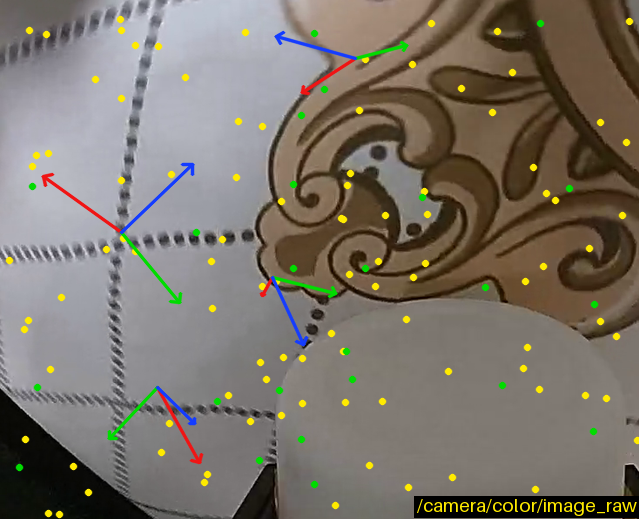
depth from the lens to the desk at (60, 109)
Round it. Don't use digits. fifteen centimetres
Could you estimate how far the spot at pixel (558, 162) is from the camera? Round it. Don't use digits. twelve centimetres
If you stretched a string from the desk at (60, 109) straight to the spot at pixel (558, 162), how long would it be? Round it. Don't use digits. fifteen centimetres
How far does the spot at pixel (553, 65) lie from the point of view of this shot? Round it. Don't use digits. eleven centimetres
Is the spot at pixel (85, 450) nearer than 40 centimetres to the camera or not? yes
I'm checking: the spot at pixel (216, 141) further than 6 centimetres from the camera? yes
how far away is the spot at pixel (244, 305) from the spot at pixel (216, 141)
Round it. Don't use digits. five centimetres
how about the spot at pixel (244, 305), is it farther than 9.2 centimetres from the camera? yes
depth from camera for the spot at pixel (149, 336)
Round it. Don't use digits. nineteen centimetres
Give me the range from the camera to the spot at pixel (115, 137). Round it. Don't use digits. fifteen centimetres
